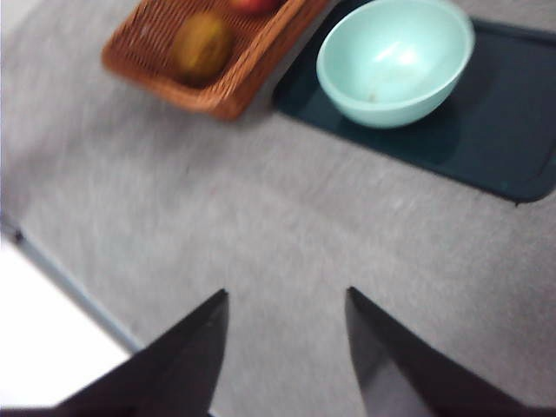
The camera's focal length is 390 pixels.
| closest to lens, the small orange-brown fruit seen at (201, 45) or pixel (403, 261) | Pixel (403, 261) |
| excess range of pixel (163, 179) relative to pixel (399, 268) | 11.2cm |
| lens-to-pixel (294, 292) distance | 31.9cm |
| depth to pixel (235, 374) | 30.5cm |
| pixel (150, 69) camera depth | 47.0cm |
